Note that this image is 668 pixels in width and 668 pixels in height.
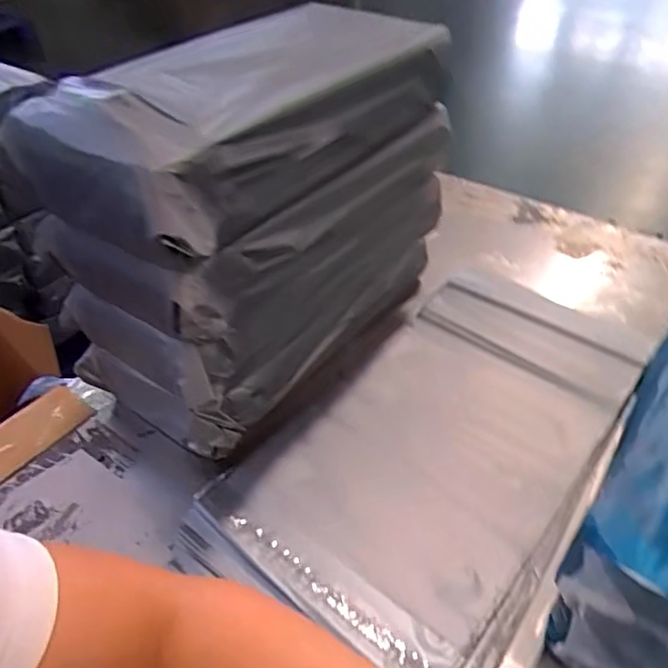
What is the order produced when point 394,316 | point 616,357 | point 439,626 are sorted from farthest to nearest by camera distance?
point 394,316, point 616,357, point 439,626

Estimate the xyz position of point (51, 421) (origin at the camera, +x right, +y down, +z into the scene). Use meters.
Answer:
(-0.405, 0.126, 0.846)

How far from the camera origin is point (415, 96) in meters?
0.823

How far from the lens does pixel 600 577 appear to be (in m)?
0.488

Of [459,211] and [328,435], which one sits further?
[459,211]

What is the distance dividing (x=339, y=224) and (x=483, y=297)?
0.369m

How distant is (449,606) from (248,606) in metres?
0.377

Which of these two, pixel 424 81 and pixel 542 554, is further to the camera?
pixel 424 81

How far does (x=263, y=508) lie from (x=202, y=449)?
11.7cm

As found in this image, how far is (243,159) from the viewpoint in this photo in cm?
59.4

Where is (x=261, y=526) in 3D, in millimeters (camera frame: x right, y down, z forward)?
(-88, 233, 704)

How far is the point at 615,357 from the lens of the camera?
915 millimetres

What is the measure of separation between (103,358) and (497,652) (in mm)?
605

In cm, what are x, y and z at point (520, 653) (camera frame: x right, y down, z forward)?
(20.1, 34.4, 61.4)

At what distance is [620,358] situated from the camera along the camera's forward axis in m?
0.913

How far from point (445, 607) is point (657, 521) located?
0.248 metres

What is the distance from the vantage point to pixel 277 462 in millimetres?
767

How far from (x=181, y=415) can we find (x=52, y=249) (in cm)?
24.6

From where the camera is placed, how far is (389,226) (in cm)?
93.4

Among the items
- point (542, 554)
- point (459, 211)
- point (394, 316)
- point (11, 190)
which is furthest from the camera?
point (11, 190)

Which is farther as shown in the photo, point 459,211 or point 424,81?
point 459,211

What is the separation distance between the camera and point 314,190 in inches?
27.85

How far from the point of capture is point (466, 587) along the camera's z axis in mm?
643
